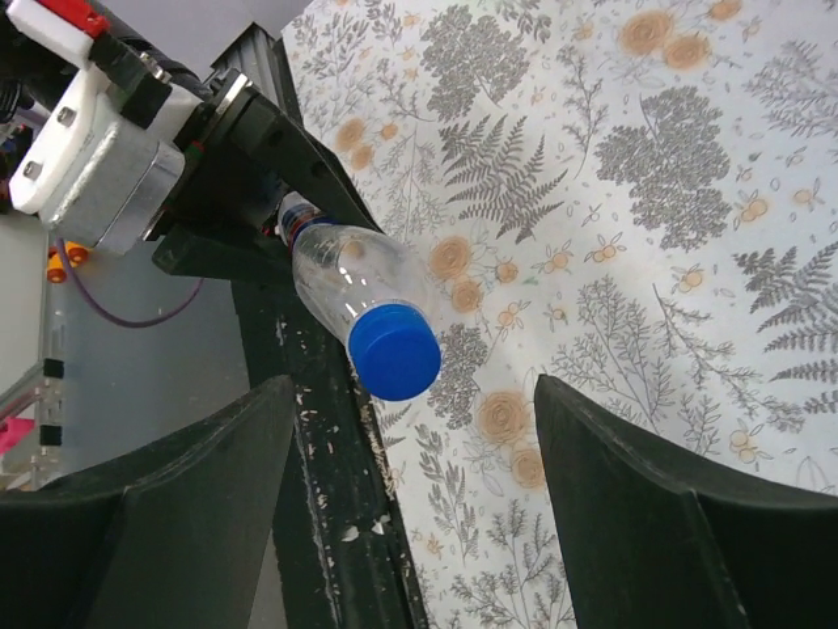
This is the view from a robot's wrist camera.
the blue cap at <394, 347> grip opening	2.9 centimetres
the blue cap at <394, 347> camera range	17.4 centimetres
